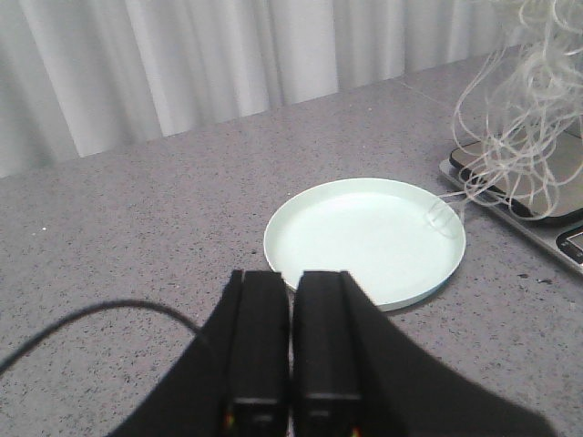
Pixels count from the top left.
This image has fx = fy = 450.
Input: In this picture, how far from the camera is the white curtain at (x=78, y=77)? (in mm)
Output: 631 mm
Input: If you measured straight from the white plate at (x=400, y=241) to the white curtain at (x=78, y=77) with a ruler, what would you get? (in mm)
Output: 498 mm
